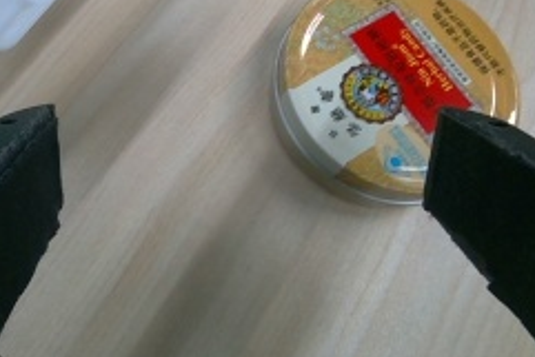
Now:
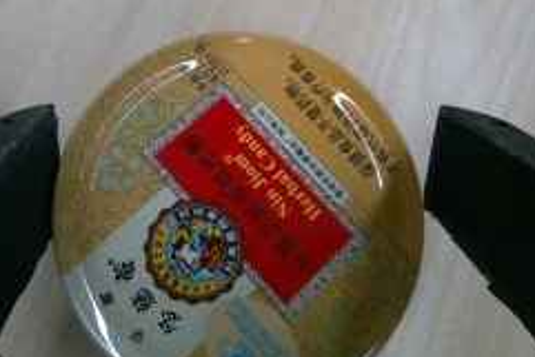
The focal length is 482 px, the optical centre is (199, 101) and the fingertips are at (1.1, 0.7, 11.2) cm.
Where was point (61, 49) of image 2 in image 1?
out of view
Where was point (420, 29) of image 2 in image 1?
[511, 18]
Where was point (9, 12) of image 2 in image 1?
out of view
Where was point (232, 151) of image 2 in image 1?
[397, 42]
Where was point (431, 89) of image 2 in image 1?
[518, 55]
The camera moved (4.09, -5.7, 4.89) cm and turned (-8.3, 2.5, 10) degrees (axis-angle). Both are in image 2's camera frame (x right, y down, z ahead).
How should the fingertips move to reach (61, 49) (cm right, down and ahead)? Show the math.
Same point in image 1: out of view, so can't triangulate
Depth ≈ 12.0 cm
Right of the camera = (x − centre x) × depth ÷ focal length = (61 − 199) × 12.0 ÷ 482 = -3.4 cm
Down from the camera = (y − centre y) × depth ÷ focal length = (49 − 101) × 12.0 ÷ 482 = -1.3 cm
Offset = (right, down, depth) − fingertips = (-3.4, -1.3, 12.0) − (1.1, 0.7, 11.2) = (-4.5, -2.0, 0.8) cm
Between the fingers? maybe
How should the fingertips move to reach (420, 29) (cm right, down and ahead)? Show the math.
Same point in image 1: (511, 18)
Lens distortion: small
Without the rotation = (511, 18) rotated by (8.3, -2.5, -10) degrees = (470, -106)
Parallax in y = -106 − 29 = -135 px
Pixels from centre = -106 − 101 = -207 px
Depth = (focal length × move down − pixels from centre × move ahead) ÷ parallax = (482 × (-5.7) − (-207) × 4.89) ÷ (-135) = (-2747.4 − (-1012.23)) ÷ (-135) = -1735.17 ÷ (-135) = 12.9 cm
Right of the camera = (x − centre x) × depth ÷ focal length = (420 − 199) × 12.9 ÷ 482 = 5.9 cm
Down from the camera = (y − centre y) × depth ÷ focal length = (29 − 101) × 12.9 ÷ 482 = -1.9 cm
Offset = (right, down, depth) − fingertips = (5.9, -1.9, 12.9) − (1.1, 0.7, 11.2) = (4.8, -2.6, 1.7) cm
Between the fingers? no
